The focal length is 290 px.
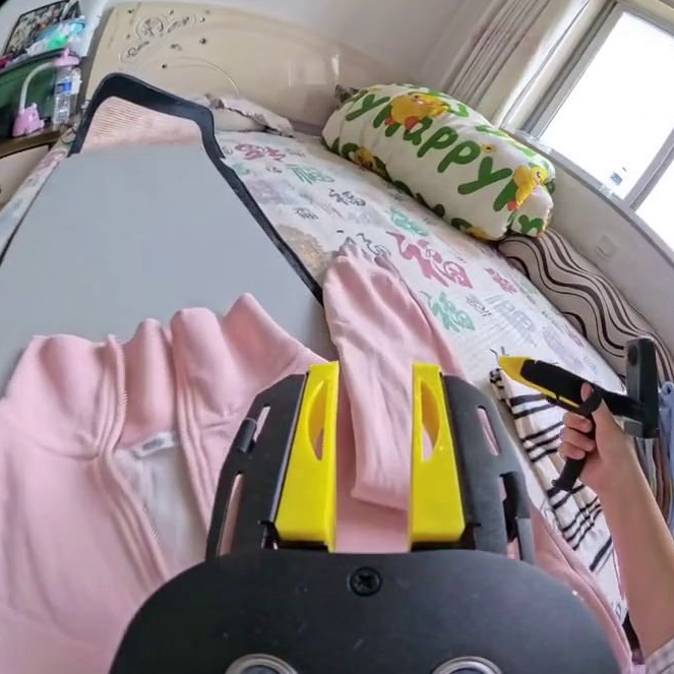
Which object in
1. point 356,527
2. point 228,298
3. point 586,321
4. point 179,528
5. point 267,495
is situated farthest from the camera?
point 586,321

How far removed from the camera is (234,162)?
0.72 metres

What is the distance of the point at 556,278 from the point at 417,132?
786mm

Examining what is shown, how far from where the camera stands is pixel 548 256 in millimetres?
905

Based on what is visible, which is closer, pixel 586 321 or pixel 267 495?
pixel 267 495

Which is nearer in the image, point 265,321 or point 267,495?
point 267,495

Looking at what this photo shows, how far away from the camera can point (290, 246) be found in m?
0.47

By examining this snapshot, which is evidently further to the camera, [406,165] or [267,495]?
[406,165]

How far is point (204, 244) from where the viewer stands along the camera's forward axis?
1.280 ft

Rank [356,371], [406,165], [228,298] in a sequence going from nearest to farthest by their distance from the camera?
[356,371] < [228,298] < [406,165]

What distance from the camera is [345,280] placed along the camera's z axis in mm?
399

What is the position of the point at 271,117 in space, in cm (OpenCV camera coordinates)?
(-30.7, -94.6, 102.6)

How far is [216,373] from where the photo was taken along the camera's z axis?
0.734 ft

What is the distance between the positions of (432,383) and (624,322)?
1217 mm

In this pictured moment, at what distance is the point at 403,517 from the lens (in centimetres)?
19.4

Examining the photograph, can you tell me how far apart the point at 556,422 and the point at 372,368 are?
1.074 ft

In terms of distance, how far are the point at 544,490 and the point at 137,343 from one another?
47.6cm

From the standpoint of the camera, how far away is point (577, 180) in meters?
0.94

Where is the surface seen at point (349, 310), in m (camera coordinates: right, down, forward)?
(0.014, -0.032, 0.344)

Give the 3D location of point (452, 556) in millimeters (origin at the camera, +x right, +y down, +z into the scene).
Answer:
(22, 44, 44)

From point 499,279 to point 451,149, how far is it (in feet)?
1.75

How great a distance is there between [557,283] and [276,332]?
110.4cm

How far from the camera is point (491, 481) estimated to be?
64 mm
